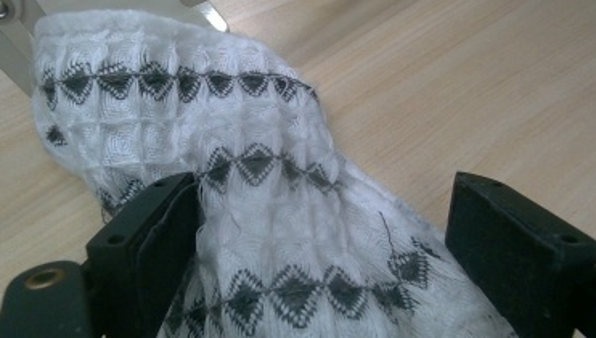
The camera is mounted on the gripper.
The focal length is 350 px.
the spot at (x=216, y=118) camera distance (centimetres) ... 9.3
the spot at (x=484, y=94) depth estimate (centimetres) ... 13.9
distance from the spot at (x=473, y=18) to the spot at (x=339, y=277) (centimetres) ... 14.6
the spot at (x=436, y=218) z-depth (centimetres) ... 11.4
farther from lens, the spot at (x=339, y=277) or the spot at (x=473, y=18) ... spot at (x=473, y=18)
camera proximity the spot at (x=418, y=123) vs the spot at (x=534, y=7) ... spot at (x=418, y=123)
